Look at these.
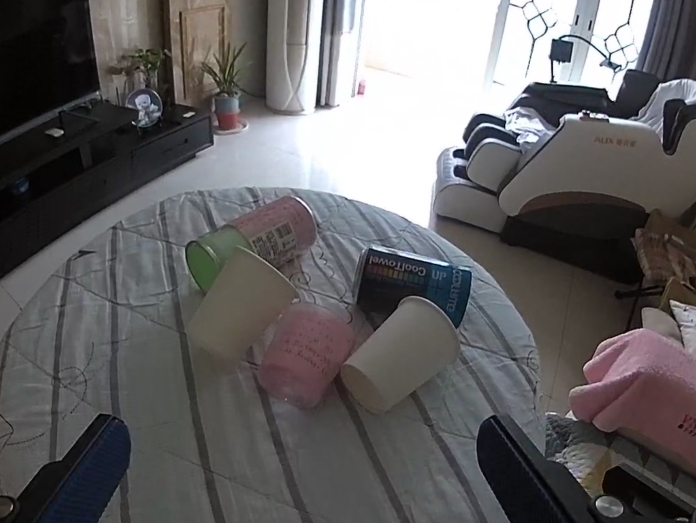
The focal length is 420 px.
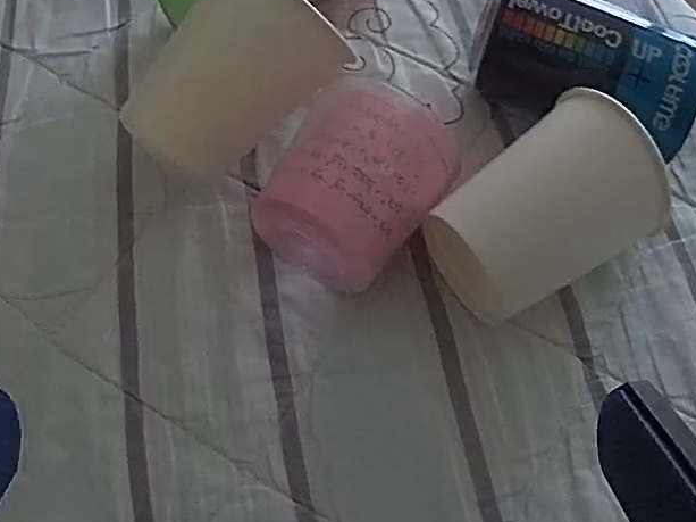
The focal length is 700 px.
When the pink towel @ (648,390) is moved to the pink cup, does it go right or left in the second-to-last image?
left
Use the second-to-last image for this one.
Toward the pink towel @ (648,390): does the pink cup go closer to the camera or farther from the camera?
farther
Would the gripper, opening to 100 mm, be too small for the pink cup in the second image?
no
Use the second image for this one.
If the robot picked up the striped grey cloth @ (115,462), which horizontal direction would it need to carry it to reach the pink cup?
right
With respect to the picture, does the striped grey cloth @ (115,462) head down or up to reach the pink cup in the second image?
up
